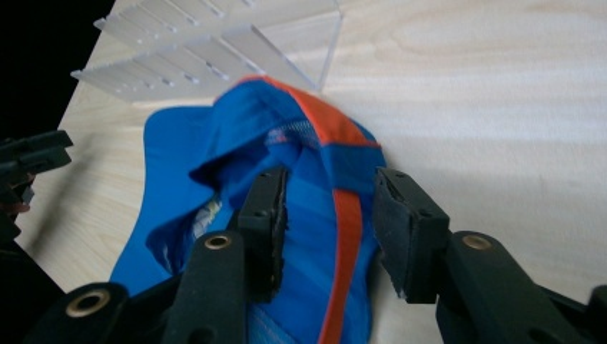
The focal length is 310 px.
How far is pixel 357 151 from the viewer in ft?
0.407

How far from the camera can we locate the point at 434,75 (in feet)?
0.555

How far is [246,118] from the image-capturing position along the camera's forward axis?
0.194m

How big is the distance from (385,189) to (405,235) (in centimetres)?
1.7

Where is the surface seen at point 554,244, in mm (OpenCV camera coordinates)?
(97, 28, 119)

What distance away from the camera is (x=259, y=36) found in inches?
6.54

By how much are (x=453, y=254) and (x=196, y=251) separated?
0.055 meters

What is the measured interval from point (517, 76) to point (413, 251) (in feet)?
0.403

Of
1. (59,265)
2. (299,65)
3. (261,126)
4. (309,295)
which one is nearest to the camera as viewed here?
(309,295)

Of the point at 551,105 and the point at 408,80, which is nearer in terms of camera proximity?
the point at 551,105

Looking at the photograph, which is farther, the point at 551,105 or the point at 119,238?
the point at 119,238

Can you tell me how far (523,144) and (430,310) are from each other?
84 mm

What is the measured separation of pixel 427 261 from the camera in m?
0.072

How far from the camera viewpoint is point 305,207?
0.537 feet

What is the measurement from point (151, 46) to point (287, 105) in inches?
11.04

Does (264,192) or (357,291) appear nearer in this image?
(264,192)

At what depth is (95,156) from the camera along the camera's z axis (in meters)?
0.402

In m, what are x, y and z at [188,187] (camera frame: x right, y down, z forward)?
(-0.093, 0.012, 0.252)

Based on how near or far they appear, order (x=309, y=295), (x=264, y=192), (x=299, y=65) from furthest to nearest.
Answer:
(x=299, y=65) > (x=309, y=295) > (x=264, y=192)

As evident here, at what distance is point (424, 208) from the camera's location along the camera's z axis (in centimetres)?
7.3

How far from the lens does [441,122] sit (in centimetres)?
15.9

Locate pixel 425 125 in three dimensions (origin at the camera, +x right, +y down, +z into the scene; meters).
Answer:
(0.065, -0.024, 0.163)

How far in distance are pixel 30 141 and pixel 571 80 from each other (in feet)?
1.632
